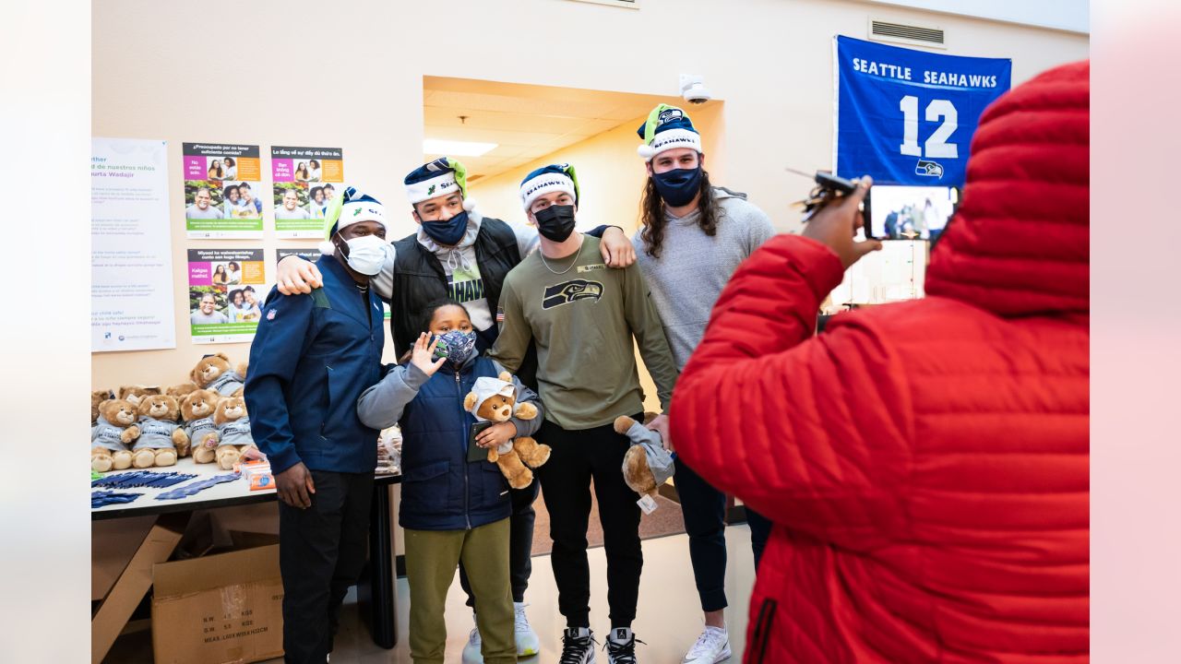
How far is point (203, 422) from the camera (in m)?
3.487
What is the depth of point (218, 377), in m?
3.797
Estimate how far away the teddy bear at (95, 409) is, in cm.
360.2
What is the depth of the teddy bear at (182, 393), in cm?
371.9
